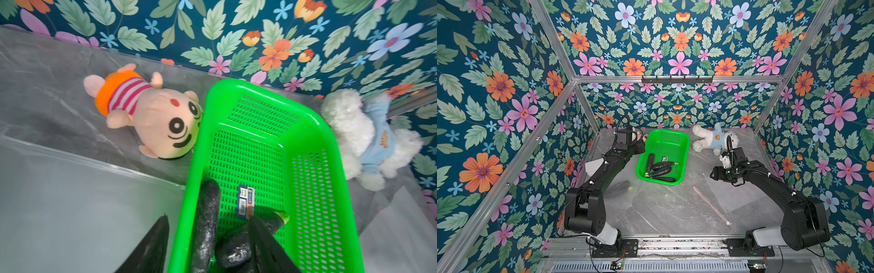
- Tell me if the translucent sheet at (71, 200) is further right than the fingers.
(1) Yes (2) No
- (2)
- How far ahead along the tool axis is the translucent sheet at (71, 200) from the TCP?
(1) 5.3 cm (2) 9.4 cm
- (2)
